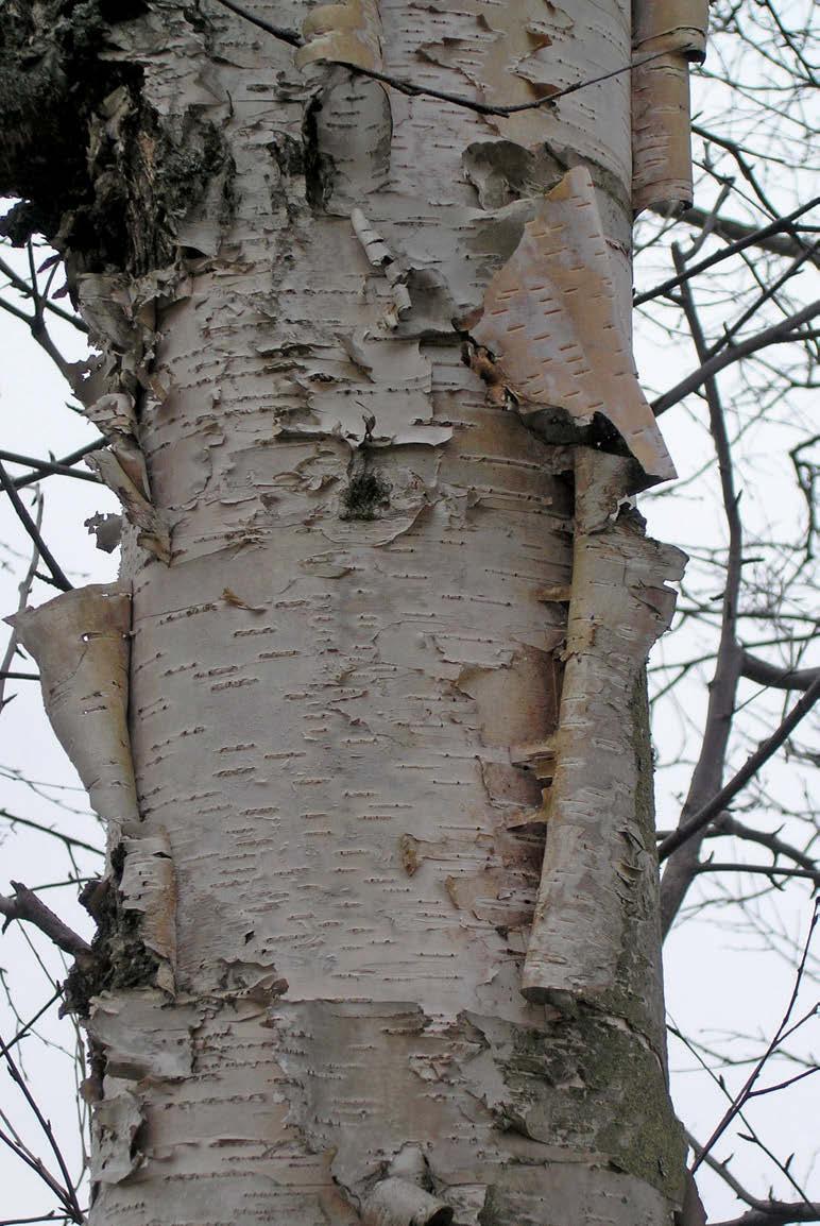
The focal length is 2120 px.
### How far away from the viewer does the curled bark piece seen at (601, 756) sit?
It's roughly 1.21 meters from the lens.

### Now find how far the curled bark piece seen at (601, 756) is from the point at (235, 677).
Looks like 0.21 meters.

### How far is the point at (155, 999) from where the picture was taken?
The depth is 1.18 meters.

